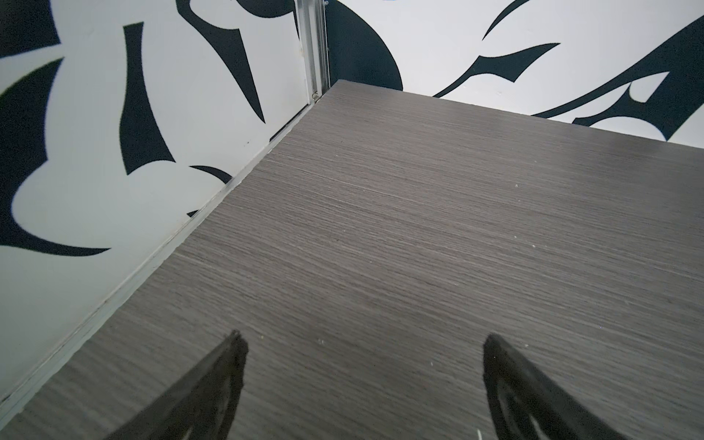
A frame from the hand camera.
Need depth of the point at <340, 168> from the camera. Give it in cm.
about 28.3 centimeters
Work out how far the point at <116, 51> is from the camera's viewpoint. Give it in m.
about 0.196 meters
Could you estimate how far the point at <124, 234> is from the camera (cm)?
about 23.3 centimeters
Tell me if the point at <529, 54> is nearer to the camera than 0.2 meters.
no
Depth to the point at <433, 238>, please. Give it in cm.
about 22.0 centimeters
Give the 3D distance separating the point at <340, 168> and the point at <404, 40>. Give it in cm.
about 24.5 centimeters
